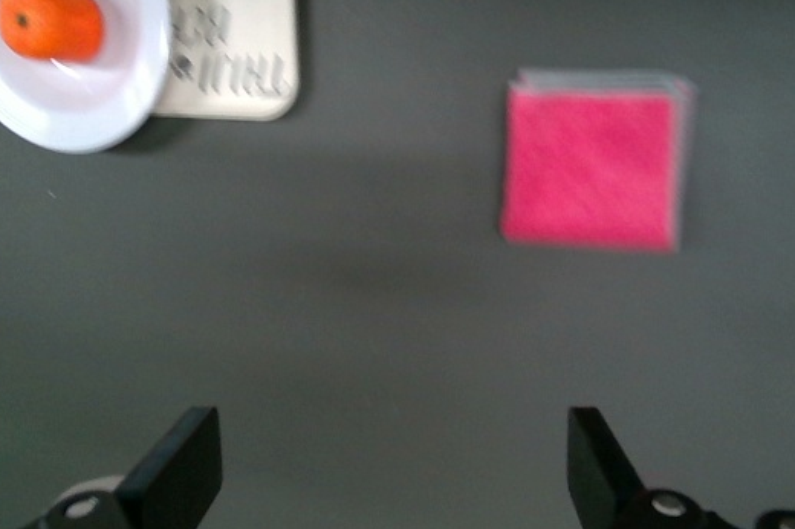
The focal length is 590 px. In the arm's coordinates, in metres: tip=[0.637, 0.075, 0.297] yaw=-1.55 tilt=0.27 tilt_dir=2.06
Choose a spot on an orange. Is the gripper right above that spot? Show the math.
Orange: pixel (51, 20)
Where the gripper would land: (499, 205)
Offset right in the image ≈ -0.336 m
Offset up in the image ≈ 0.140 m
Image right, in the arm's axes = (cos(yaw), sin(yaw)) = (cos(-1.55), sin(-1.55)) = (0.021, -1.000)
Image up, in the arm's axes = (-sin(yaw), cos(yaw)) = (1.000, 0.021)
Move = offset right × image right + offset up × image up = -0.336 × (0.021, -1.000) + 0.140 × (1.000, 0.021) = (0.133, 0.339) m
Target = tip + move = (0.637, 0.075) + (0.133, 0.339) = (0.770, 0.414) m
Length of the move = √(0.133² + 0.339²) = 0.364 m
Lined up (within 0.02 m)? 0.364 ≥ 0.02, so no
